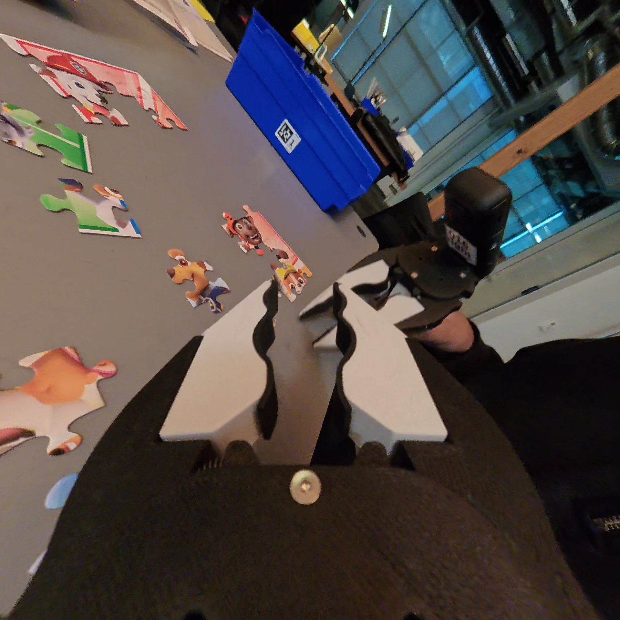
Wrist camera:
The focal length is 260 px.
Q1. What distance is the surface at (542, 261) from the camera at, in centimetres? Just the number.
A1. 305.8

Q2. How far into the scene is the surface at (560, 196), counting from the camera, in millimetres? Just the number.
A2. 4817

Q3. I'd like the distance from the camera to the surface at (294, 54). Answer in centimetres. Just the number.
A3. 50.4

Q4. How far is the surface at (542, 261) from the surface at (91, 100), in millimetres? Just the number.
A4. 4096

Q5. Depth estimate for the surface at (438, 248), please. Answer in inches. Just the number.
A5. 10.3

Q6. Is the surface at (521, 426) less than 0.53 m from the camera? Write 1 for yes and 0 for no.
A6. 1

